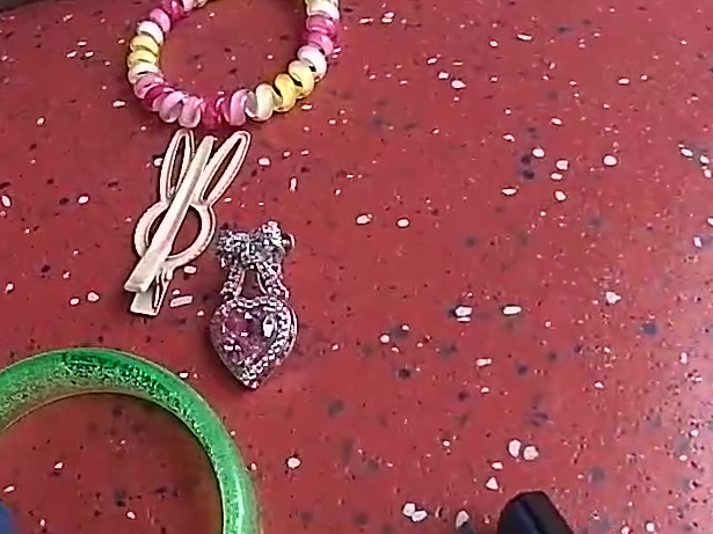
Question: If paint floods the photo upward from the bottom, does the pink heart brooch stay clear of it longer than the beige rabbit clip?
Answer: no

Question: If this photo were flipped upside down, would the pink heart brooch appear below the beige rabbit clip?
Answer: no

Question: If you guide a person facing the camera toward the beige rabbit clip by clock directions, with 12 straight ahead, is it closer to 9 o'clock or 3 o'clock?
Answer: 3 o'clock

